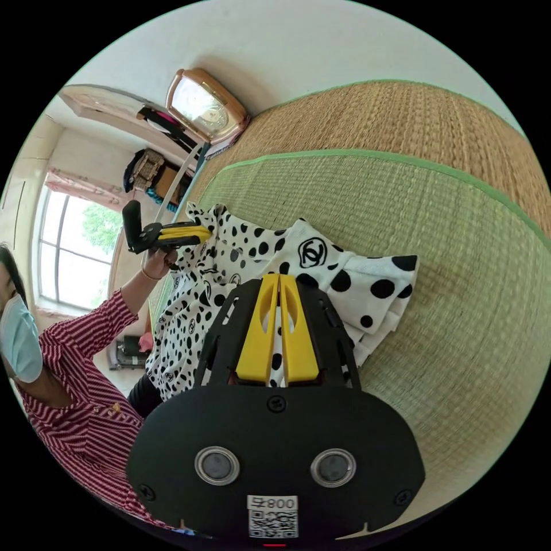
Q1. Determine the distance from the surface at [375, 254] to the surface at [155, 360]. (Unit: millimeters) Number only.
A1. 700

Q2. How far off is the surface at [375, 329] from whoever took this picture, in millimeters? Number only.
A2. 122

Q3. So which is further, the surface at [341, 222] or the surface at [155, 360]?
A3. surface at [155, 360]

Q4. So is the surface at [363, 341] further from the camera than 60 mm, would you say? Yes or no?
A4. Yes

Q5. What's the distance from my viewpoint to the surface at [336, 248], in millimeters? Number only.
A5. 151

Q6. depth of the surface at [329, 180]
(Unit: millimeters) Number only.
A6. 187

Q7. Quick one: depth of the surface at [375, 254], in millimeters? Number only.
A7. 140

